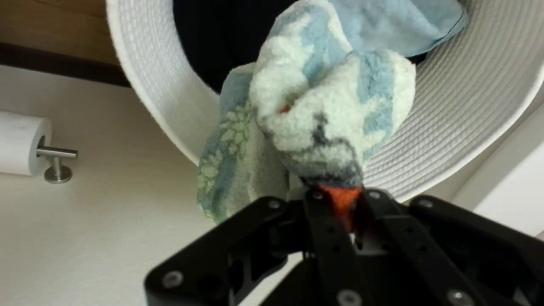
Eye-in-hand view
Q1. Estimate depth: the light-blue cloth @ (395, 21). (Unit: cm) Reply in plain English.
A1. In this image, the depth of the light-blue cloth @ (395, 21) is roughly 34 cm.

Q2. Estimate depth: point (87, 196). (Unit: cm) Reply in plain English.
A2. In this image, the depth of point (87, 196) is roughly 65 cm.

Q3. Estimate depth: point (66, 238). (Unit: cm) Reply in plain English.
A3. In this image, the depth of point (66, 238) is roughly 57 cm.

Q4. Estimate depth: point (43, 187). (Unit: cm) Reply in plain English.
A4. In this image, the depth of point (43, 187) is roughly 63 cm.

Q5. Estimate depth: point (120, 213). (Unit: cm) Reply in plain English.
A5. In this image, the depth of point (120, 213) is roughly 64 cm.

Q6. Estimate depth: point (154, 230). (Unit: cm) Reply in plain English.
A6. In this image, the depth of point (154, 230) is roughly 64 cm.

